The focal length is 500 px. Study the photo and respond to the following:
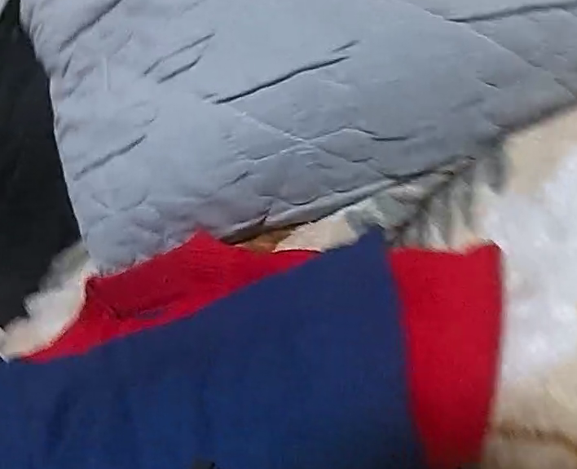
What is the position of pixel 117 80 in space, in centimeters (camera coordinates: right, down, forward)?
(-11.5, -10.8, 31.6)

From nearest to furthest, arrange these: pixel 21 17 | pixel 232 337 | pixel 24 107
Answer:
1. pixel 232 337
2. pixel 21 17
3. pixel 24 107

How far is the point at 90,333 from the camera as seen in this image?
0.319 m

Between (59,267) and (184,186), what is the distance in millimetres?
257

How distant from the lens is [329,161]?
275 mm

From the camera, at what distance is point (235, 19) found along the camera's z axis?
277 mm

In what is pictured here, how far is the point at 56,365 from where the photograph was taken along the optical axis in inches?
11.44

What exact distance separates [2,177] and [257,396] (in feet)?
1.508

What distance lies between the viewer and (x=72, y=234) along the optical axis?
53.5 centimetres

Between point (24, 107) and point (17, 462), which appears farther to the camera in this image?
point (24, 107)

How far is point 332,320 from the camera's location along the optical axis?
198 millimetres

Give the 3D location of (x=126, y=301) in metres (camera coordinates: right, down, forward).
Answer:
(-0.106, 0.040, 0.314)

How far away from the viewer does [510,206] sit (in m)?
0.207

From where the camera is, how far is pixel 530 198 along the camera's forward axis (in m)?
0.202

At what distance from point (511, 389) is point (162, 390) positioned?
151 millimetres

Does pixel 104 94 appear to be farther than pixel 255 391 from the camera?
Yes

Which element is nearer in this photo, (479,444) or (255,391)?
(479,444)

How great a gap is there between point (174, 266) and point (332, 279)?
0.113 m

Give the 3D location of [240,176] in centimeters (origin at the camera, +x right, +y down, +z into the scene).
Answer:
(-2.8, -3.4, 28.9)

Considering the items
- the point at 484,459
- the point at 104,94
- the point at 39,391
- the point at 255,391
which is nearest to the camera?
the point at 484,459

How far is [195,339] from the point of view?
0.234 meters

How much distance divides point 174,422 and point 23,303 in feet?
1.183

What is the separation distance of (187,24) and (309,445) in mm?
256
